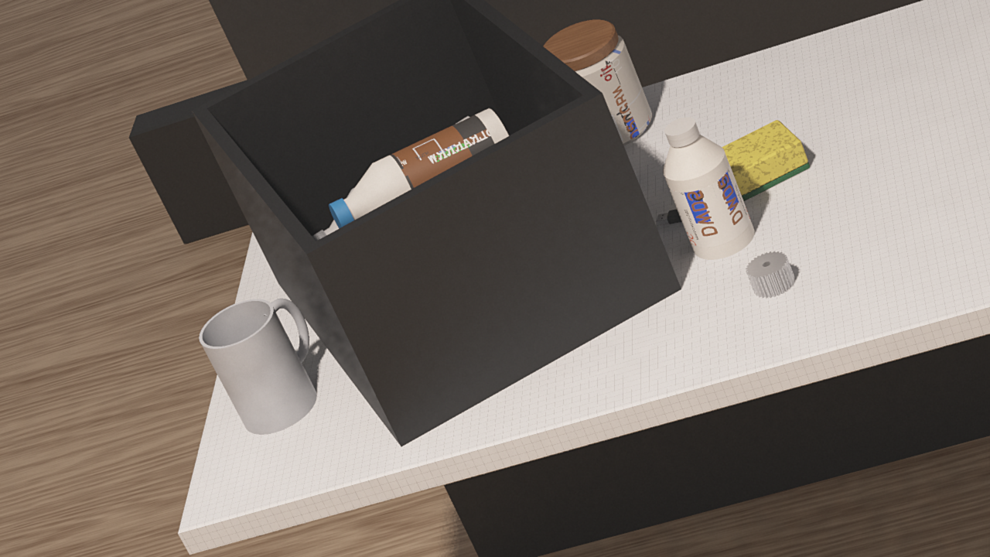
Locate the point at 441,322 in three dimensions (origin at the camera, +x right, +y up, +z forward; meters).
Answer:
(-0.048, -0.039, 2.254)

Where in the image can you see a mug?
(261,363)

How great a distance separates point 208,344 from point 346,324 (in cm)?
21.8

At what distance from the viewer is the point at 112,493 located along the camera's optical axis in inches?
150.14

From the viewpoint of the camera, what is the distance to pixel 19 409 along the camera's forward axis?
13.588 ft

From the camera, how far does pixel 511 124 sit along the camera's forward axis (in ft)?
8.540

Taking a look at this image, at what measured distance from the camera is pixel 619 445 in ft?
10.452

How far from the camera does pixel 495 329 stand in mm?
2277

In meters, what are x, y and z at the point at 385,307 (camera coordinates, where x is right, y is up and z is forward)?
(-0.097, -0.026, 2.228)

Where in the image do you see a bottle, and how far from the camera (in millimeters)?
[705,193], 2315 millimeters

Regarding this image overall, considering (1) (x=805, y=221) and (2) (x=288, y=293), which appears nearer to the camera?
(1) (x=805, y=221)

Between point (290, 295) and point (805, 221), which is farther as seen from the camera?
point (290, 295)

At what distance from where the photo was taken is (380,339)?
7.345 ft

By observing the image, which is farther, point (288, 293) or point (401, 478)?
point (288, 293)

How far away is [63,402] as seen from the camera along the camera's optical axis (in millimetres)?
4106

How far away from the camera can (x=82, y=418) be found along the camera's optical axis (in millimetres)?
4041

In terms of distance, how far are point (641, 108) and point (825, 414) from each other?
0.698 meters

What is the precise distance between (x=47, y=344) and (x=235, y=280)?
35.2 centimetres

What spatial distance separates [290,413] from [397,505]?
3.737 feet
